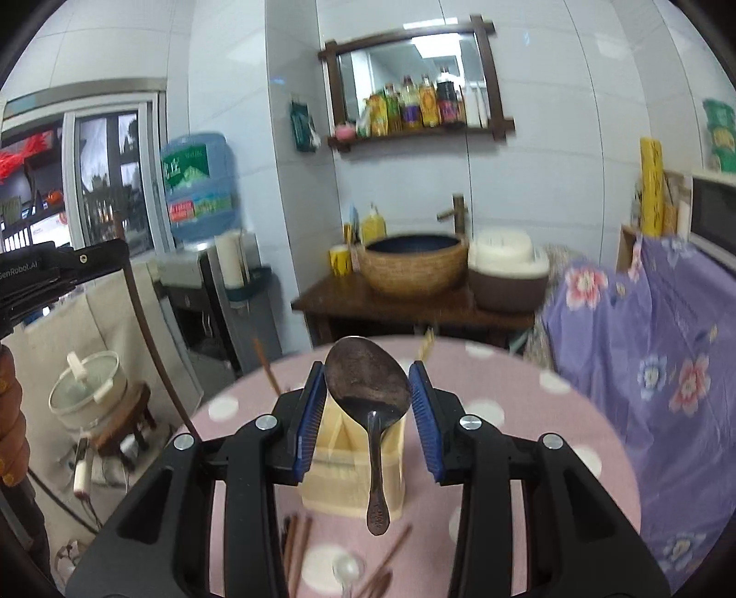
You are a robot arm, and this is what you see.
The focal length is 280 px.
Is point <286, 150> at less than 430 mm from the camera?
no
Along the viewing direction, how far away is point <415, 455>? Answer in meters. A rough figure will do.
around 0.37 m
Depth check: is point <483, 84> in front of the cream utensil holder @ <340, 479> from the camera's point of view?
no
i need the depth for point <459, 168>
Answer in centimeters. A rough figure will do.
around 102 cm
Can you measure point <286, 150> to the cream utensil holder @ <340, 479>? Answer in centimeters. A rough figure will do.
around 100 cm
